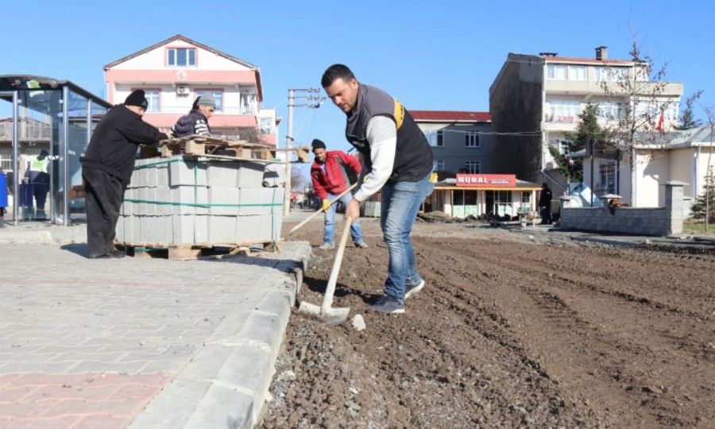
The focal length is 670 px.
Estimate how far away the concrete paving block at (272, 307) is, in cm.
475.8
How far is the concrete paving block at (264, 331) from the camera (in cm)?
391.4
